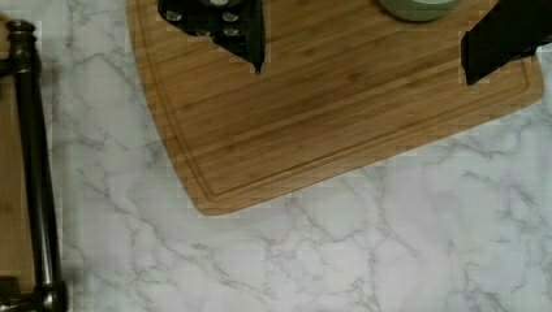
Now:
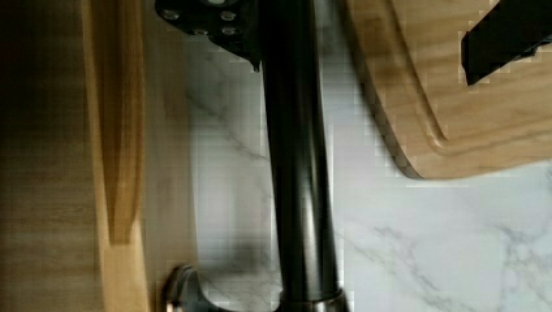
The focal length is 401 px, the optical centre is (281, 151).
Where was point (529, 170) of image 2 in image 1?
[273, 204]
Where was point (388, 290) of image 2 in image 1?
[199, 278]
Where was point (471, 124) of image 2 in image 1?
[228, 184]
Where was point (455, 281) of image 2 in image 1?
[236, 270]
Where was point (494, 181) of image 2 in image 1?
[254, 212]
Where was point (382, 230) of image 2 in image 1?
[194, 246]
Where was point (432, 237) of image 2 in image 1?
[222, 246]
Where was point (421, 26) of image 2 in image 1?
[197, 137]
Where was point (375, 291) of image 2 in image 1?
[192, 279]
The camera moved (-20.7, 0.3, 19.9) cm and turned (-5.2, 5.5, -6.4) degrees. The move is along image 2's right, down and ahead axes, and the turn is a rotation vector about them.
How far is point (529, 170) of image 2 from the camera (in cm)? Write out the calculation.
In image 1: (273, 204)
Lens distortion: small
With the camera's turn undone = (273, 204) rotated by (5.2, -5.5, 6.4) degrees = (231, 164)
Disparity in x = 231 - 529 = -298 px
Pixels from centre = 231 - 281 = -50 px
Depth = (focal length × move right - pixels from centre × move ahead) / disparity = (401 × (-20.7) - (-50) × 19.9) / (-298) = (-8300.7 - (-995)) / (-298) = -7305.7 / (-298) = 24.5 cm
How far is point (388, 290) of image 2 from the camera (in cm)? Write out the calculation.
In image 1: (199, 278)
Lens distortion: small
With the camera's turn undone = (199, 278) rotated by (5.2, -5.5, 6.4) degrees = (149, 230)
Disparity in x = 149 - 388 = -239 px
Pixels from centre = 149 - 281 = -132 px
Depth = (focal length × move right - pixels from centre × move ahead) / disparity = (401 × (-20.7) - (-132) × 19.9) / (-239) = (-8300.7 - (-2626.8)) / (-239) = -5673.9 / (-239) = 23.7 cm
